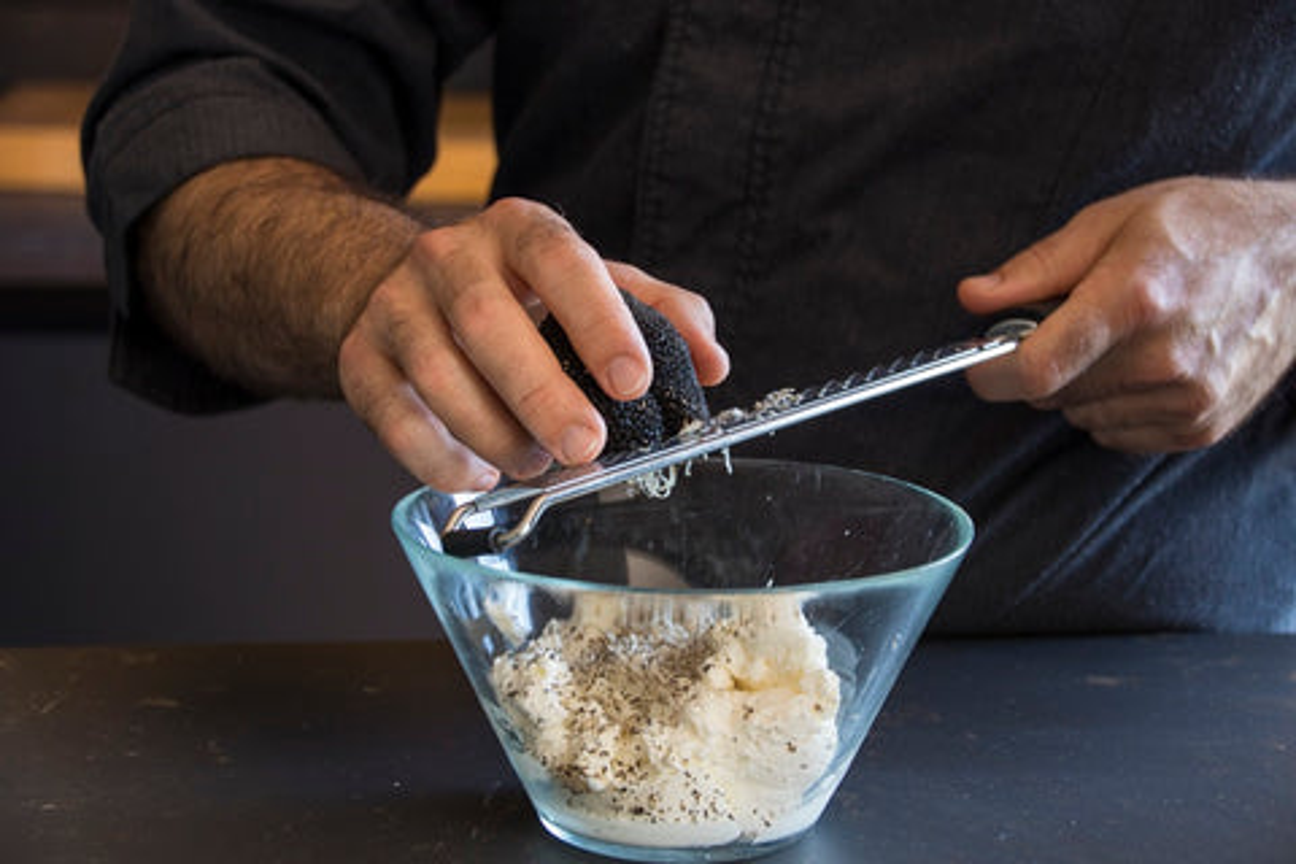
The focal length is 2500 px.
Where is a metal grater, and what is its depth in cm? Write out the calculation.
Location: (711, 436)
Edges: (441, 538), (1035, 322)
Apparent size = sqrt((1035 - 441)**2 + (538 - 322)**2) = 632 px
Physical size ~ 22.6 cm
Distance from the camera = focal length * physical size / apparent size = 2500 * 22.6 / 632 = 89.4 cm
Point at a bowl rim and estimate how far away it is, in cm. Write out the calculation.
Location: (808, 587)
Edges: (403, 544), (970, 544)
Apparent size = 970 - 403 = 567 px
Physical size ~ 20.3 cm
Distance from the camera = focal length * physical size / apparent size = 2500 * 20.3 / 567 = 89.5 cm
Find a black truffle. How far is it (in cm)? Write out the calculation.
Location: (662, 392)
Edges: (549, 317), (687, 422)
Apparent size = sqrt((687 - 549)**2 + (422 - 317)**2) = 173 px
Physical size ~ 6.3 cm
Distance from the camera = focal length * physical size / apparent size = 2500 * 6.3 / 173 = 91.0 cm
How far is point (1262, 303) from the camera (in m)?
1.08
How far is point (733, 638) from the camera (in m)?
0.85
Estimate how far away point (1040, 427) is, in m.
1.15
